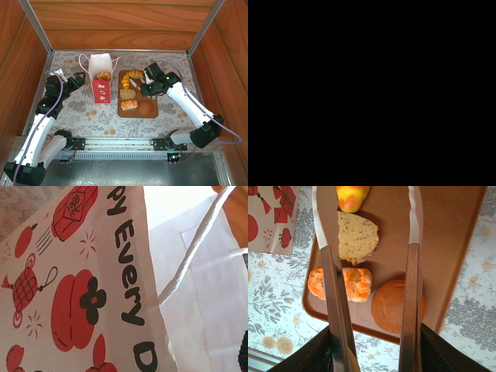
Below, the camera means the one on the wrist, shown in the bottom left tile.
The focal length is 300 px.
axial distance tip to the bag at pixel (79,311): 85mm
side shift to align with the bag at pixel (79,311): left by 13mm
